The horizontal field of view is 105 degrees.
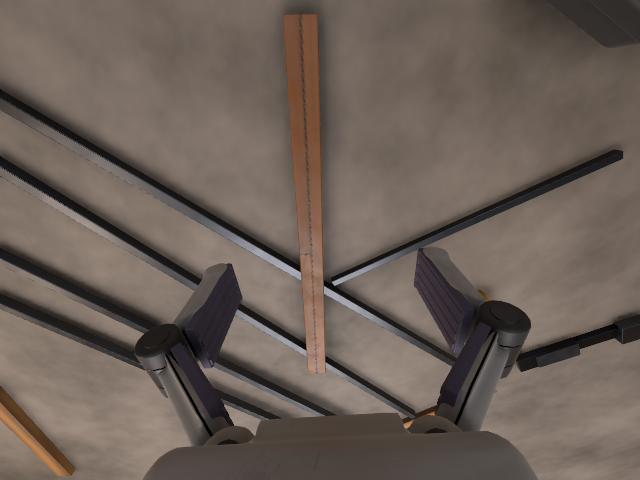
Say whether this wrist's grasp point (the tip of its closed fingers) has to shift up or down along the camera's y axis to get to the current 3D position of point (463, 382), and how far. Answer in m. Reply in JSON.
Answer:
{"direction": "down", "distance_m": 0.020}

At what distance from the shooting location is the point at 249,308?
52.0 cm

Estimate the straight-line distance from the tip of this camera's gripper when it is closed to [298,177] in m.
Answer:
0.250

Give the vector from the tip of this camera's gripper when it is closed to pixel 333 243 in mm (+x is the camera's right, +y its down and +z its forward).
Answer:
(21, -12, 309)

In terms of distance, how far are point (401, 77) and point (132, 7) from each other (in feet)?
1.083

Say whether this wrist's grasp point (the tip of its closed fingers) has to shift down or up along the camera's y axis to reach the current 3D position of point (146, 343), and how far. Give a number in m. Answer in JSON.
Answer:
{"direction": "down", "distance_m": 0.018}

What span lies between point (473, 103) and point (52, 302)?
836mm

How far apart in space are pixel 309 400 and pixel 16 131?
0.800 m

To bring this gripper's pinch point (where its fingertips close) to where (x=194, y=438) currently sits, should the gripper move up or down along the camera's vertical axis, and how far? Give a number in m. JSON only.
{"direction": "down", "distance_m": 0.036}

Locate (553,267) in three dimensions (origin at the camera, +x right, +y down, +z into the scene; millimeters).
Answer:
(448, 53, 475)

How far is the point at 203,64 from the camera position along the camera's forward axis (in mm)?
314

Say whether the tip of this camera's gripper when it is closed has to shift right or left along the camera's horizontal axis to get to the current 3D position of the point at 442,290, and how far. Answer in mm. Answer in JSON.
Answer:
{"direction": "right", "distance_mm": 48}

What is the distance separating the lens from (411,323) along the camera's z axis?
547 millimetres

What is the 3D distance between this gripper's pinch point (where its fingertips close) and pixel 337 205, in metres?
0.285

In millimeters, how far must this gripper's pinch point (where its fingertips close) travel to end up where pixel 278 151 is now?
282

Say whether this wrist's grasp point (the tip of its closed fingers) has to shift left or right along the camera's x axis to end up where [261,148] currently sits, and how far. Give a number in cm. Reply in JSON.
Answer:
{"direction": "left", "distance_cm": 8.9}

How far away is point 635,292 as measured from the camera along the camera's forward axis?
0.508 metres

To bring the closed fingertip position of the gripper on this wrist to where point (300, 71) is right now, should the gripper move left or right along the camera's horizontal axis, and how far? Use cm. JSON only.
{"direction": "left", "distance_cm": 2.7}

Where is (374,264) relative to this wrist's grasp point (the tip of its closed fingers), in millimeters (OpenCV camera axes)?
(96, 26, 316)

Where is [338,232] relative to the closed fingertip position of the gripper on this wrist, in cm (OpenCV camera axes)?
(2.9, -3.1, 29.8)
